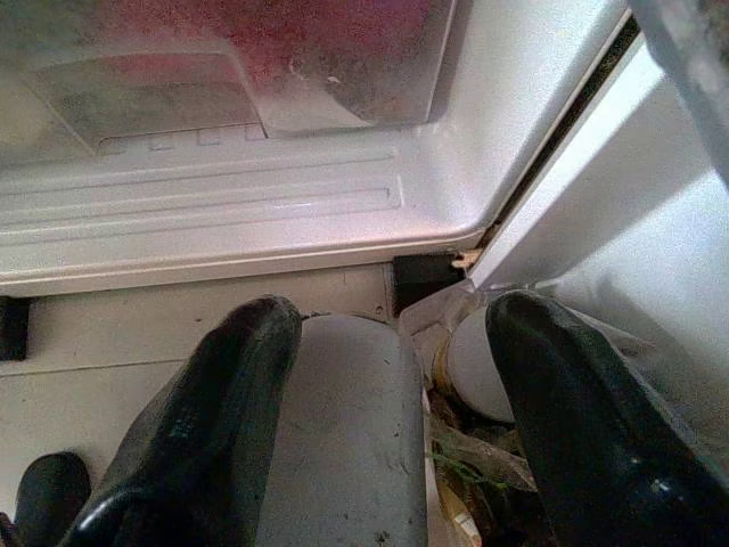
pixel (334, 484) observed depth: 97 millimeters
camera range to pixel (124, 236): 450 millimeters
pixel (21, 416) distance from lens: 532 millimeters
